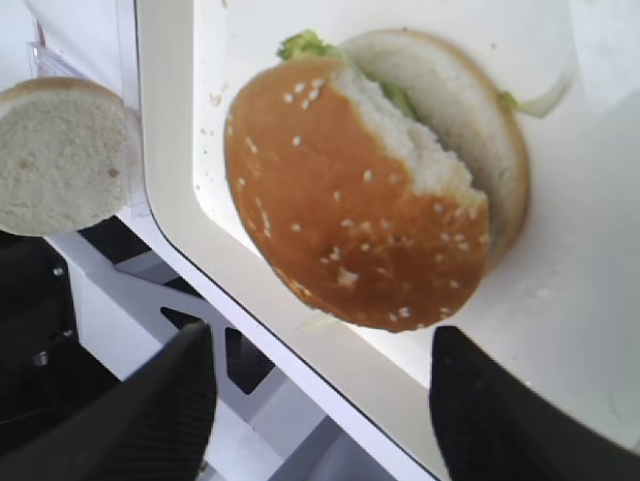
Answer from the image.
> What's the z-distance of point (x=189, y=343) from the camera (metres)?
0.105 metres
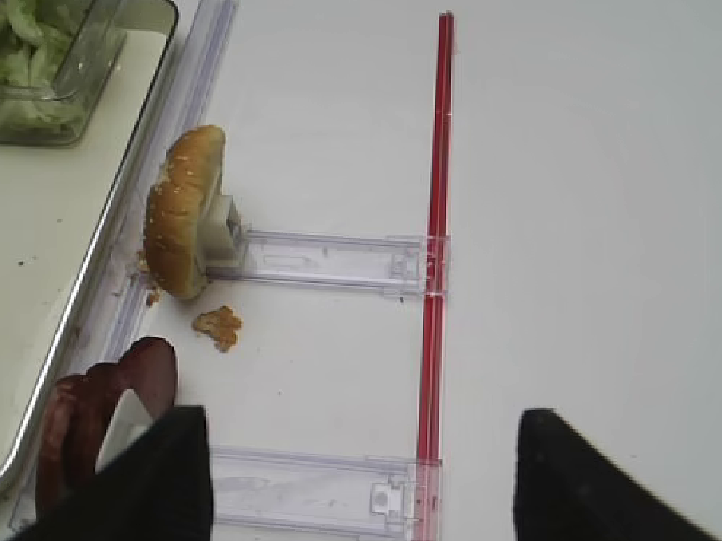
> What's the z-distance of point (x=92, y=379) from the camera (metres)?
0.306 metres
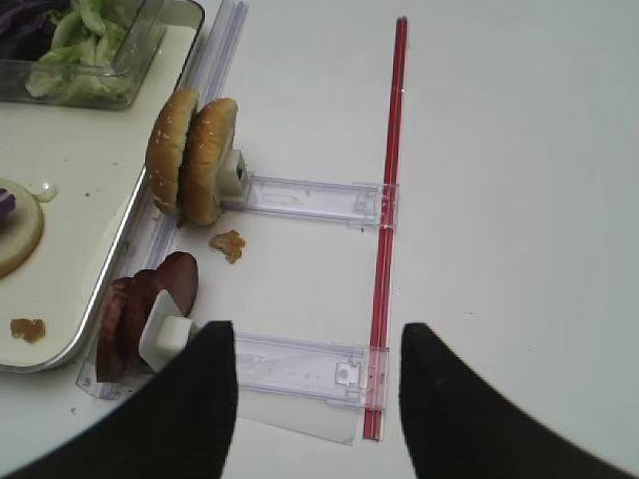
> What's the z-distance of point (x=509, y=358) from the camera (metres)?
0.333 metres
